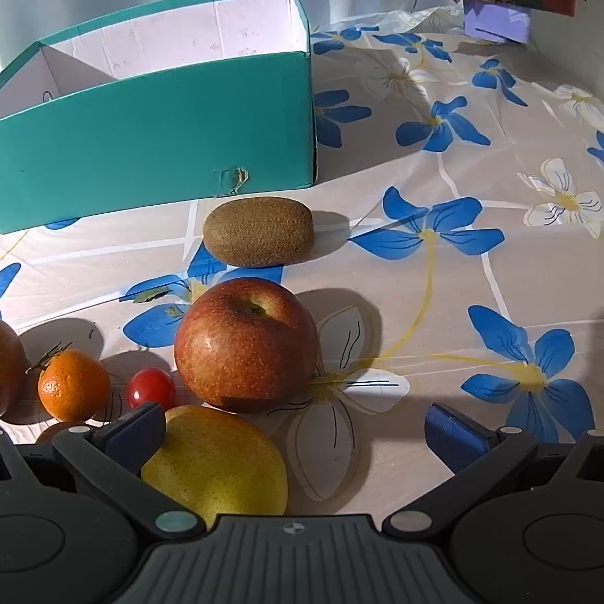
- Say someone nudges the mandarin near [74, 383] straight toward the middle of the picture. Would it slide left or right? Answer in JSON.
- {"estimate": "right"}
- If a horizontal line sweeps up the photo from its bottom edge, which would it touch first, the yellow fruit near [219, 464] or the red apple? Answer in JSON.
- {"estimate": "the yellow fruit"}
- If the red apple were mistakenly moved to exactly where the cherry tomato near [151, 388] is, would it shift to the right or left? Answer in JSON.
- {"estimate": "left"}
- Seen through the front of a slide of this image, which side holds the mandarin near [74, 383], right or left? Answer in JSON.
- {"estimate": "left"}
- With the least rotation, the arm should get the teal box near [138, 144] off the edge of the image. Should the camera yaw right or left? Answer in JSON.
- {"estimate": "right"}
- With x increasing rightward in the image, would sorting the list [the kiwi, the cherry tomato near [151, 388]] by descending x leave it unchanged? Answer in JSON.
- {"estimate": "yes"}
